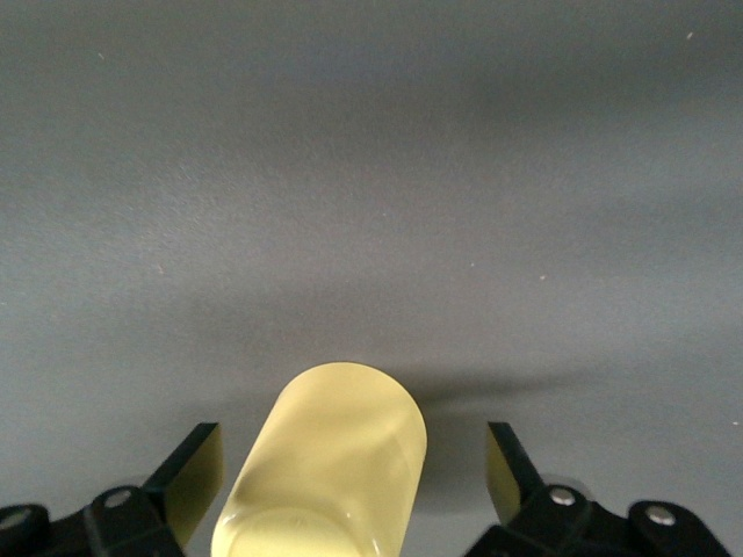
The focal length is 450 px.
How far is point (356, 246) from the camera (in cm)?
20.2
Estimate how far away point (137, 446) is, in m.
0.225
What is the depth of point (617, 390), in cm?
20.2
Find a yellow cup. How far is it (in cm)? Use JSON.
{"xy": [336, 464], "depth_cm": 14.4}
